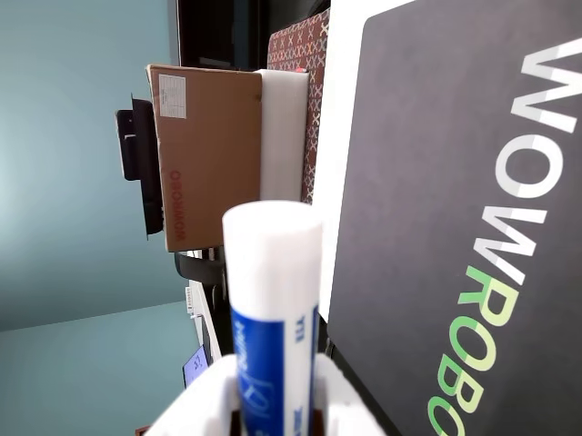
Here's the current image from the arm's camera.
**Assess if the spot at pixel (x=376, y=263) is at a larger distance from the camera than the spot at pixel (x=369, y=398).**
No.

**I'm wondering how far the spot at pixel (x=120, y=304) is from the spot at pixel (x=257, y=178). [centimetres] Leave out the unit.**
255.9

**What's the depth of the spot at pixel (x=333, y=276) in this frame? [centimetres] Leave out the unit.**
43.2

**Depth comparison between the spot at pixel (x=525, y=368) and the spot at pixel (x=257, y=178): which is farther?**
spot at pixel (x=257, y=178)

